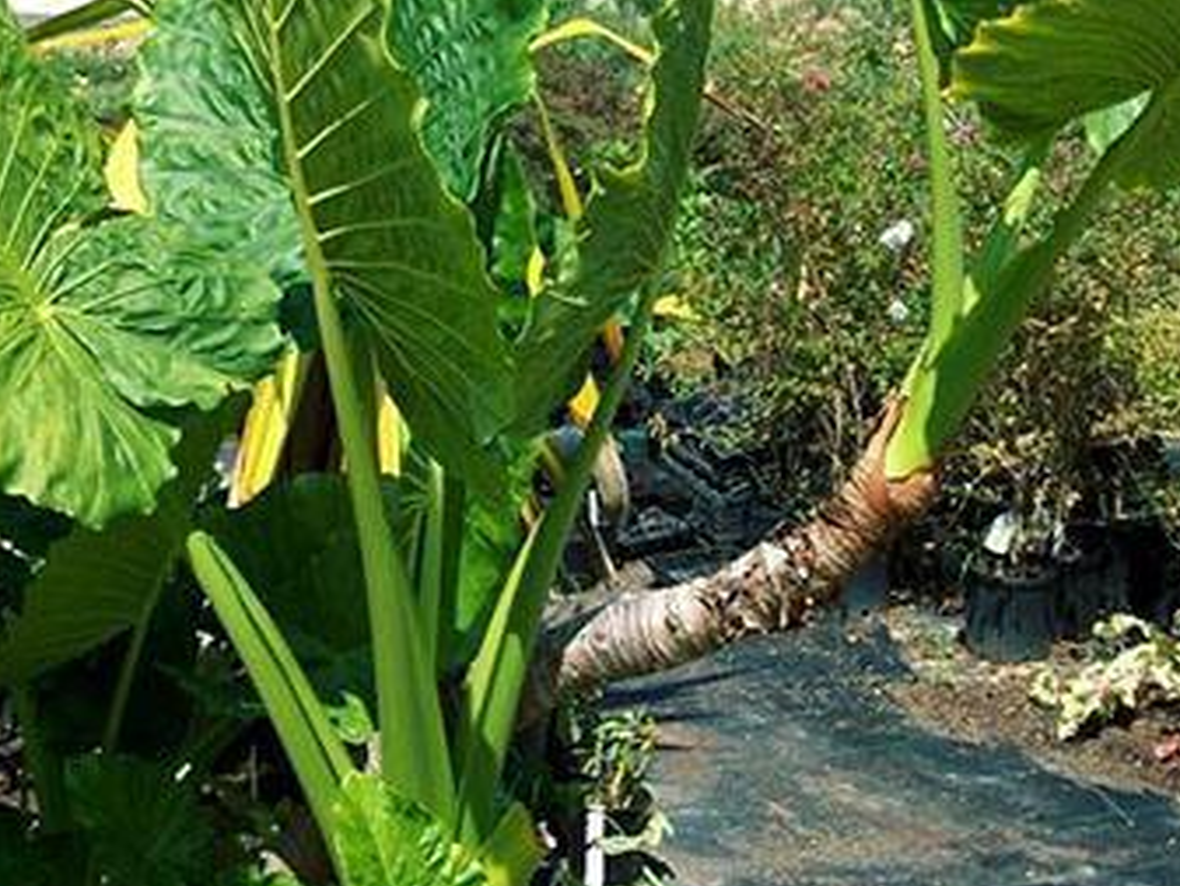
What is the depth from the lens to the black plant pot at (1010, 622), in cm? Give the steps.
Opposite edges: (963, 616), (1057, 616)
Physical span across the view ≈ 22.3 cm
Span in the image = 1057 - 963 = 94 px
Focal length ≈ 2150 px
Depth = focal length * physical span / span in the image = 2150 * 22.3 / 94 = 510.1 cm
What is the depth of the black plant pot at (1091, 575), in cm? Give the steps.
Opposite edges: (1074, 525), (1081, 639)
Physical span across the view ≈ 27.5 cm
Span in the image = sqrt((1081 - 1074)^2 + (639 - 525)^2) = 114 px
Depth = focal length * physical span / span in the image = 2150 * 27.5 / 114 = 518.6 cm
